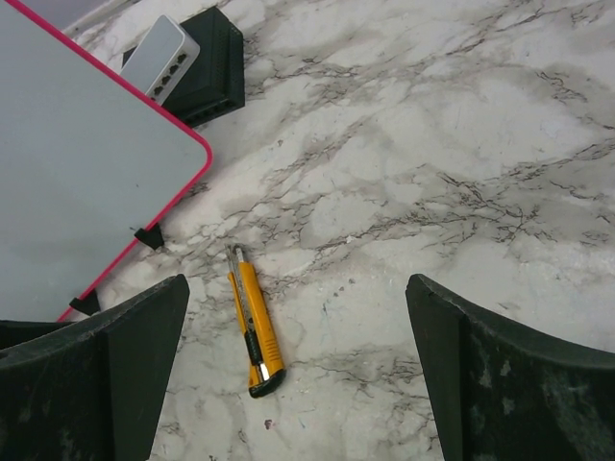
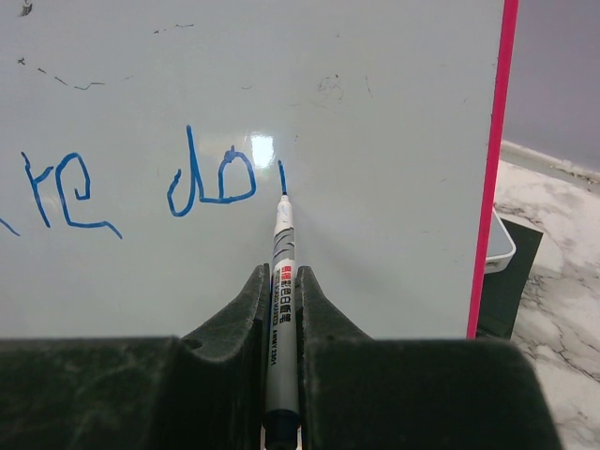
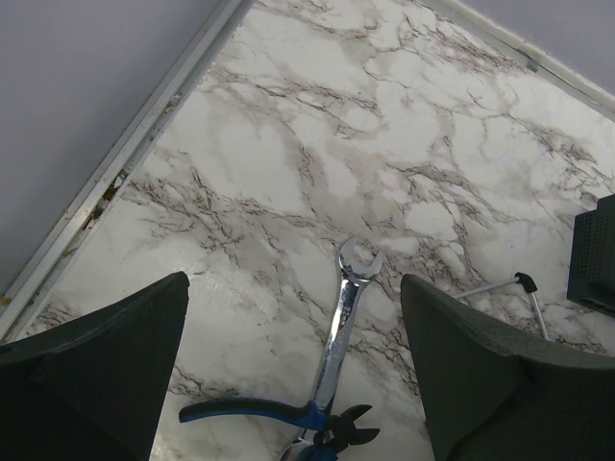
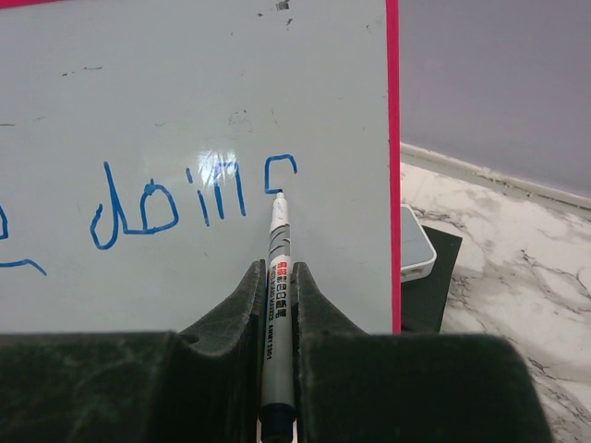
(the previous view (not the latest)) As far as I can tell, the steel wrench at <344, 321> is 334 mm from the camera.
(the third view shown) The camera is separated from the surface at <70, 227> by 324 mm.
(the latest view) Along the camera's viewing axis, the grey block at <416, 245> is 313 mm out.
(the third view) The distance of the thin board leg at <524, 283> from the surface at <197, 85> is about 382 mm.
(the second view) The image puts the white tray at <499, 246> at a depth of 289 mm.
